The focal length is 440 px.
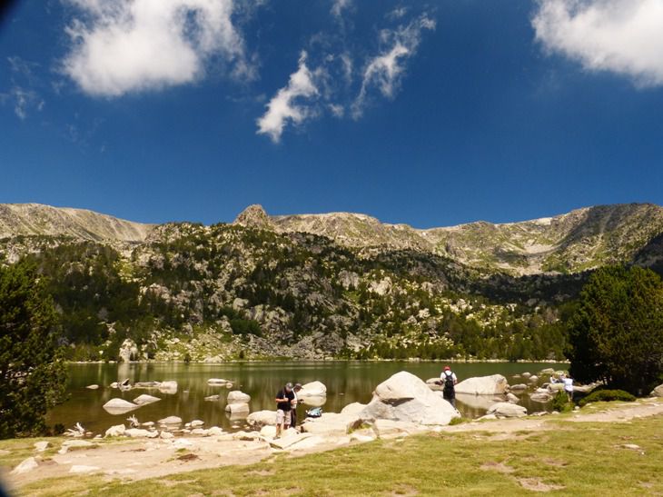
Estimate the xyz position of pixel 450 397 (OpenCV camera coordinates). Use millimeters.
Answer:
(12386, 15565, 46188)

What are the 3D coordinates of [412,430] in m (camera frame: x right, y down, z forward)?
(5.97, 13.34, 32.47)

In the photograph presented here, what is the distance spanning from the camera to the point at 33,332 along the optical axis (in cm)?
3912

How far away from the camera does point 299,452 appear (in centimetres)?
2547

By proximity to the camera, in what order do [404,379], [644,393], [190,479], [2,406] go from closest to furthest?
[190,479], [2,406], [404,379], [644,393]

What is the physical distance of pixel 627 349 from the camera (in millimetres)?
54094

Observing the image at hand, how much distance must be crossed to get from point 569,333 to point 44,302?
68.5 meters

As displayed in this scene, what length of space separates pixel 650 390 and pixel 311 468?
54.2 meters

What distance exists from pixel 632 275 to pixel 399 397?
1754 inches

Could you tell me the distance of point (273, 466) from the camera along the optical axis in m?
21.4

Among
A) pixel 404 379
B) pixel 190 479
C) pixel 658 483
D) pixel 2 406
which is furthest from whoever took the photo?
pixel 404 379

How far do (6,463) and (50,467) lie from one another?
301 centimetres

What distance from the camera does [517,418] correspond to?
38.0 m

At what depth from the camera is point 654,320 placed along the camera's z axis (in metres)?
55.1

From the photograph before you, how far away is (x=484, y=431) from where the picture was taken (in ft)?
98.6

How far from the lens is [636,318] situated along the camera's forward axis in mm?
56094

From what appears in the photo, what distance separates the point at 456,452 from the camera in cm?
2292

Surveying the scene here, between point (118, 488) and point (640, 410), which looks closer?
point (118, 488)

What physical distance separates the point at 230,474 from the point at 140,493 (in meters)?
4.00

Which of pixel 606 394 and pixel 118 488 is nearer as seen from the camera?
pixel 118 488

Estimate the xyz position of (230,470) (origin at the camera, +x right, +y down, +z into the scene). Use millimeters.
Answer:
(-4736, 10365, 20672)

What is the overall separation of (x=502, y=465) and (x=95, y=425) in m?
48.5

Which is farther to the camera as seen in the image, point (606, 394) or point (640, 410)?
point (606, 394)
